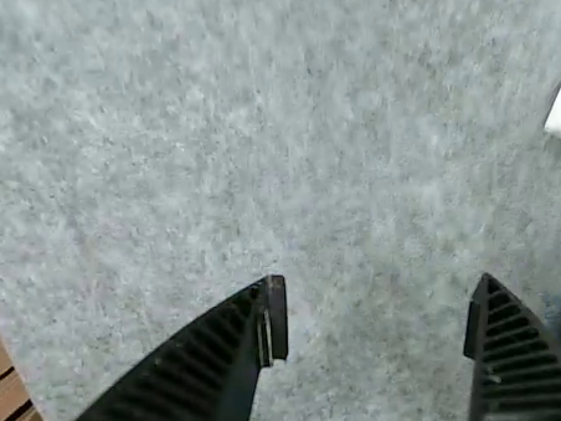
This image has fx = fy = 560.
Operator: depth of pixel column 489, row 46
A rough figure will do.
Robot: 17 cm.
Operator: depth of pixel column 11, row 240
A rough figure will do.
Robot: 19 cm.
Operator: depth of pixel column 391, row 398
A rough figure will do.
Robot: 19 cm.
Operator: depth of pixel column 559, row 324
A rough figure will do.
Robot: 18 cm.
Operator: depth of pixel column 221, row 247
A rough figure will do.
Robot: 19 cm.
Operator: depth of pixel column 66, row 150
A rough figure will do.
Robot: 18 cm.
